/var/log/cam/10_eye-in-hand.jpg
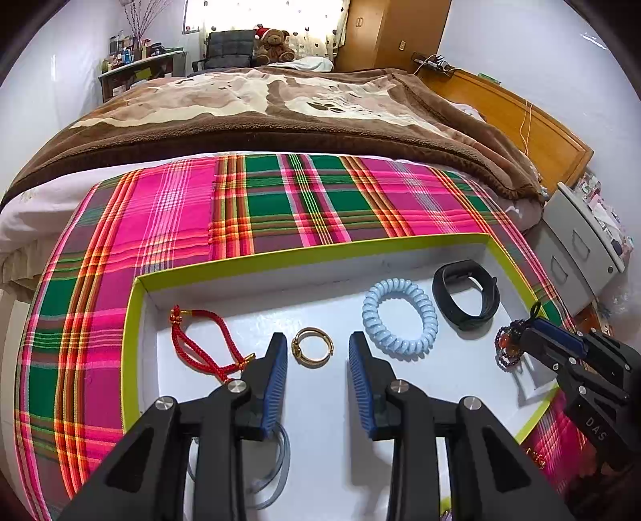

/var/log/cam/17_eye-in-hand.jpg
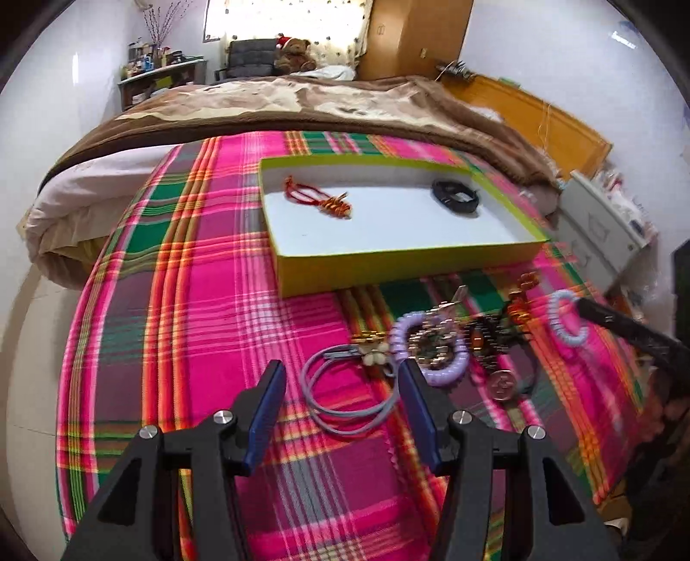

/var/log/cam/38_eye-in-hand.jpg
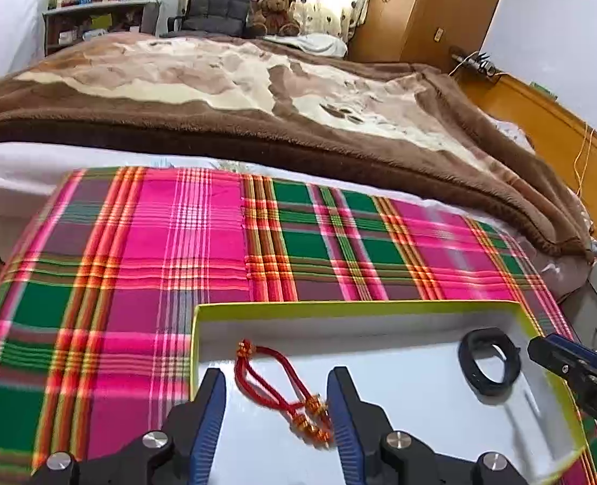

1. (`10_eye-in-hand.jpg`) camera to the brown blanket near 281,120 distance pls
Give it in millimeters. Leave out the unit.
366
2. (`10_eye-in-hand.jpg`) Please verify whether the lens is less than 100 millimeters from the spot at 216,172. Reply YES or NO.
NO
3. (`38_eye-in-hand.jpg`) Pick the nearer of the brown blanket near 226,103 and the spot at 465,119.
brown blanket near 226,103
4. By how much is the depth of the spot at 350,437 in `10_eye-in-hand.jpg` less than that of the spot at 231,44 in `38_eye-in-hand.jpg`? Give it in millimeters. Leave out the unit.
1238
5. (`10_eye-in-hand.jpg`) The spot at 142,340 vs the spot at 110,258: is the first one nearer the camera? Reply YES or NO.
YES
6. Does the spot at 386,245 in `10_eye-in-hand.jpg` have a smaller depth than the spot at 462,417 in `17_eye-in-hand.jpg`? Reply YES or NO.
NO
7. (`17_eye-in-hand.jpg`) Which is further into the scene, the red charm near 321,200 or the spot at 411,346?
red charm near 321,200
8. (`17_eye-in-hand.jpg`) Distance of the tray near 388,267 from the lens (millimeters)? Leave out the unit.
171
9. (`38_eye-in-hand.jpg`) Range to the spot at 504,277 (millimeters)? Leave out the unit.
335
